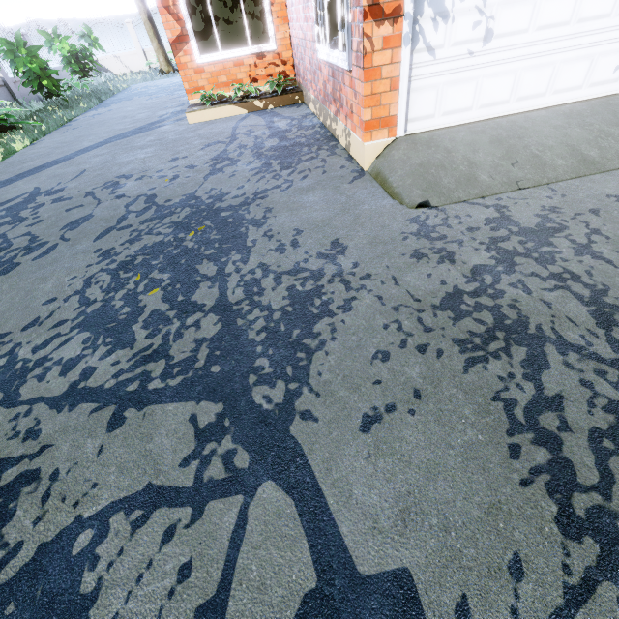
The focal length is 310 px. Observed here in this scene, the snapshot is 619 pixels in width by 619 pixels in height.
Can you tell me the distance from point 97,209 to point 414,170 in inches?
170

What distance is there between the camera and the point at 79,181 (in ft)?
17.9

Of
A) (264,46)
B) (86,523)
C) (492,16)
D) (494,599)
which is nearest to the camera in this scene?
(494,599)

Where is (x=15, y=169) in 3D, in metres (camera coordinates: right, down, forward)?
(-6.28, -2.99, 6.62)

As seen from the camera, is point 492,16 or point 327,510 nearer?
point 327,510

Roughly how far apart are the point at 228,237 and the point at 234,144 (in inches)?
138

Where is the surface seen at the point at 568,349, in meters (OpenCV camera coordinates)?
(1.54, 0.24, 1.84)

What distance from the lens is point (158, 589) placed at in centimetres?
129

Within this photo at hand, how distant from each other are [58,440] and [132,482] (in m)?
0.63

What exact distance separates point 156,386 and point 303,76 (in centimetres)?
786

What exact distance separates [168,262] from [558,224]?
12.0ft

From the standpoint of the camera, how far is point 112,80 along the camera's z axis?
1897cm

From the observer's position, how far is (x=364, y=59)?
11.0 feet

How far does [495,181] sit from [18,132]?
12713 millimetres

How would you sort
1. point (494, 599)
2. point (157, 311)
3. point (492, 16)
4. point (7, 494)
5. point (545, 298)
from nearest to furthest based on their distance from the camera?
point (494, 599), point (7, 494), point (545, 298), point (157, 311), point (492, 16)

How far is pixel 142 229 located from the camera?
3742 mm

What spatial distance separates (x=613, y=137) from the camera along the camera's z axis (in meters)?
3.55

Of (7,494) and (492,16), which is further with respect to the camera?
(492,16)

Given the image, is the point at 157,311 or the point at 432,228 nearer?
the point at 157,311

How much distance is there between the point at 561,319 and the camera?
200 centimetres

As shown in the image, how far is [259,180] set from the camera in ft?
14.4

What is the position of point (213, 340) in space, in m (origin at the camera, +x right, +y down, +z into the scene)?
(-0.70, 0.23, 2.27)

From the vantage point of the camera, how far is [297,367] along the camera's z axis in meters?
2.00
